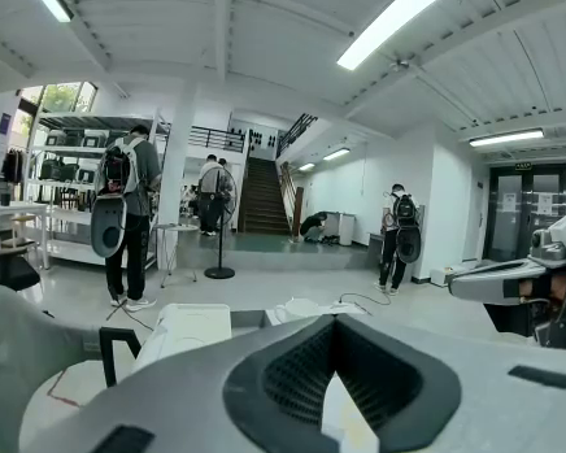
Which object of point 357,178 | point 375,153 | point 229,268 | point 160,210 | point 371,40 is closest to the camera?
point 371,40

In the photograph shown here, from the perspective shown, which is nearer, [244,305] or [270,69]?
[244,305]

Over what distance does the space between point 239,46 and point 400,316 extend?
3815 millimetres

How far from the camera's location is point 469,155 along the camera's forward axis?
2.75 meters

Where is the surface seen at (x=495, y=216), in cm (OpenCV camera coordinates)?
(510.1, -21.6, 305.5)

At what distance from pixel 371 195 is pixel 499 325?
428.8 cm

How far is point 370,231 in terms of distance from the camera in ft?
13.01

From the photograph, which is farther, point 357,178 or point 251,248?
point 357,178

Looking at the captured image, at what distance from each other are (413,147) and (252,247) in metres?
3.43

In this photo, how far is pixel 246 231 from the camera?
16.251 feet

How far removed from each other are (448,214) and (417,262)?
1.10 metres

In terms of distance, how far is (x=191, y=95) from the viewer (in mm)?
2525

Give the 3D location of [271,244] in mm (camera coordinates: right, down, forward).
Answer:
(-208, 337, 3695)

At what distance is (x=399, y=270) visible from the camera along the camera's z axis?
241.5cm

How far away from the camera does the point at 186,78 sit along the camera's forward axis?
2.46 m

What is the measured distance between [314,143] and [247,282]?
3678 mm

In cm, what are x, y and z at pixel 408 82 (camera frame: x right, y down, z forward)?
(157.9, -197.4, 190.2)

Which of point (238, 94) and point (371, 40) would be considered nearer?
point (371, 40)

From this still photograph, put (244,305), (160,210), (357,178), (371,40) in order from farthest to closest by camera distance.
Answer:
1. (357,178)
2. (160,210)
3. (244,305)
4. (371,40)

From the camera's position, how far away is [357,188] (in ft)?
14.69

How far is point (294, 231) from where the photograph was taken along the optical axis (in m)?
4.93

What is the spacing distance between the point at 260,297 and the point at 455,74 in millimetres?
3633

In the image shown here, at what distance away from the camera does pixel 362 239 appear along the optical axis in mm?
4216
